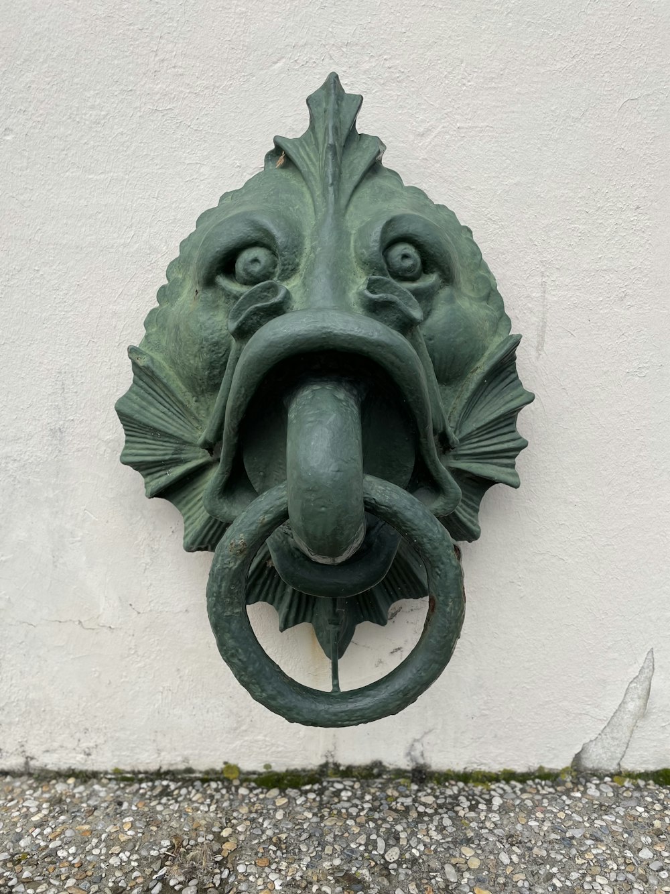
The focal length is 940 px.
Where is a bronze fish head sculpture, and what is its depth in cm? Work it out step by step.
Location: (327, 378)
Opposite edges: (323, 718), (331, 74)
Apparent size = √((331 − 323)² + (718 − 74)²) = 644 px
Physical size ≈ 60.9 cm
Distance = focal length × physical size ÷ apparent size = 940 × 60.9 ÷ 644 = 88.9 cm
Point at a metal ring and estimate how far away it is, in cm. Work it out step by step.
Location: (352, 699)
Opposite edges: (213, 626), (465, 599)
Apparent size = √((465 − 213)² + (626 − 599)²) = 253 px
Physical size ≈ 21.8 cm
Distance = focal length × physical size ÷ apparent size = 940 × 21.8 ÷ 253 = 81.0 cm
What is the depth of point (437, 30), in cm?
100.9
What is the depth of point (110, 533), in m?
1.072
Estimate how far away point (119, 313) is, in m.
1.045
